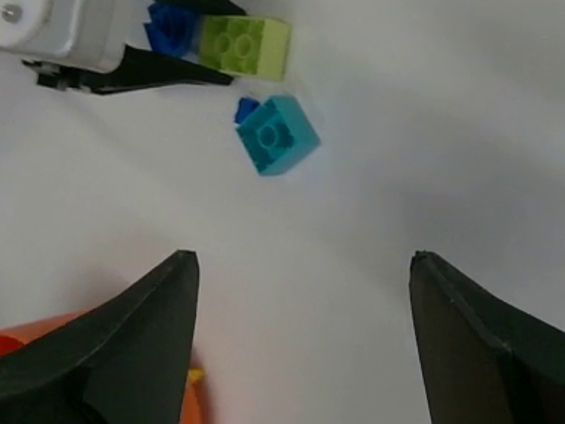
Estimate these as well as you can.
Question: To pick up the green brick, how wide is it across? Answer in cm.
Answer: 3.1 cm.

